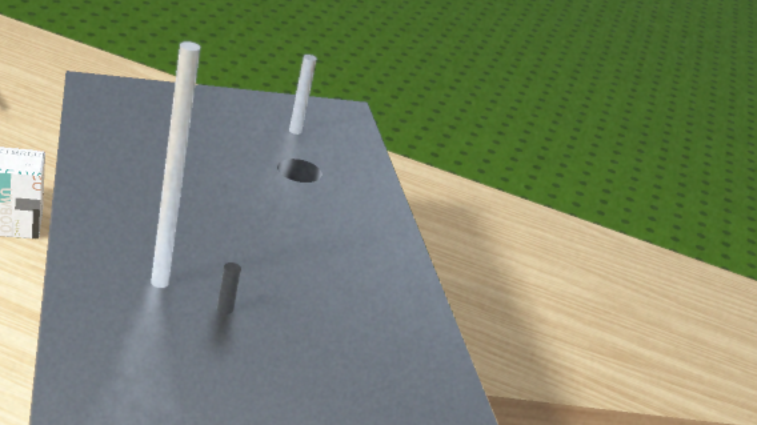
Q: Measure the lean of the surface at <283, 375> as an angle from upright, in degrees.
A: 90
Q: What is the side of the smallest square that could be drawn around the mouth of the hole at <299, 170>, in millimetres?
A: 15
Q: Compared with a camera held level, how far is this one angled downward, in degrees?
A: 31
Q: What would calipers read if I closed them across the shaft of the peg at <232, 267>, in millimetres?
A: 4
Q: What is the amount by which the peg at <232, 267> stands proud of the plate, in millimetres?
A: 13
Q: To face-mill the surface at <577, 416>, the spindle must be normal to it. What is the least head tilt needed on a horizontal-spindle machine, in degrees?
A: 90
